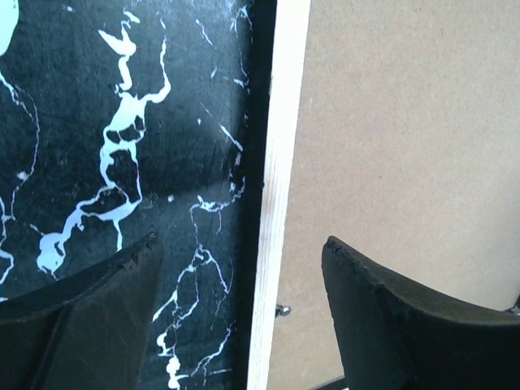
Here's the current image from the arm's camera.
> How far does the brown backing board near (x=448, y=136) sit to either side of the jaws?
right 125 mm
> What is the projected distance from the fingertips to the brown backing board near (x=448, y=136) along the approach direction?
around 84 mm
